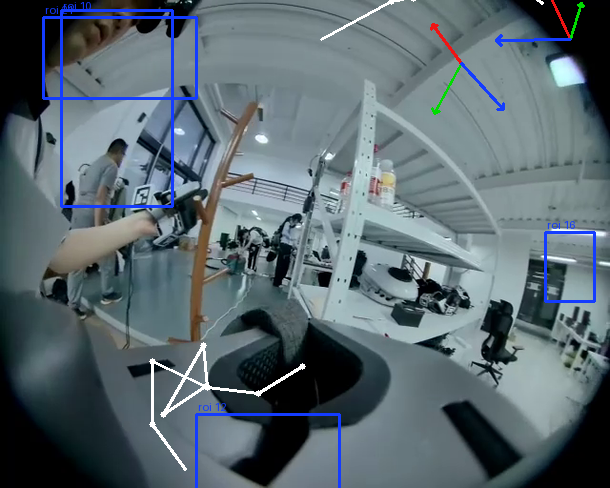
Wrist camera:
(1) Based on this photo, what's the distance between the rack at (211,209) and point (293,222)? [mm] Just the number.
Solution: 2771
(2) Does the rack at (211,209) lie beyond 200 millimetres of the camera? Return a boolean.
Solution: true
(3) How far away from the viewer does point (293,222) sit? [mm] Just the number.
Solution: 3081
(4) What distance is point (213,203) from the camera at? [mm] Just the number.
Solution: 341
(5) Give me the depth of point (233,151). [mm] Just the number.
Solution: 337
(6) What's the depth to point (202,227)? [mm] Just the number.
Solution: 339
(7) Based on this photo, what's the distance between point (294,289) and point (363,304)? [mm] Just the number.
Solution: 450
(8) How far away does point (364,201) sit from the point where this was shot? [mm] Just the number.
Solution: 365
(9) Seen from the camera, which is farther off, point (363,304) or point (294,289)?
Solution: point (294,289)
